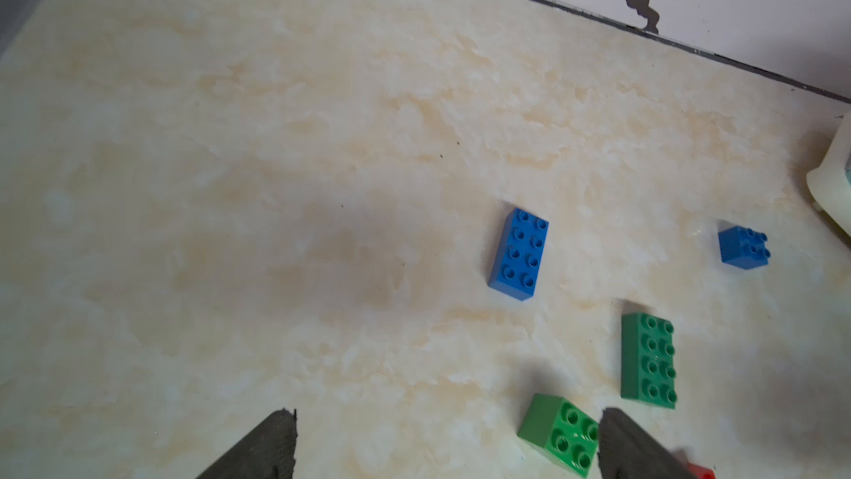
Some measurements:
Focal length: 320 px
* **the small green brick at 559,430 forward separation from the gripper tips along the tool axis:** 6.8 cm
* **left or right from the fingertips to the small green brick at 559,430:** right
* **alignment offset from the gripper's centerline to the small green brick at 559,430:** right by 7.3 cm, down by 9.4 cm
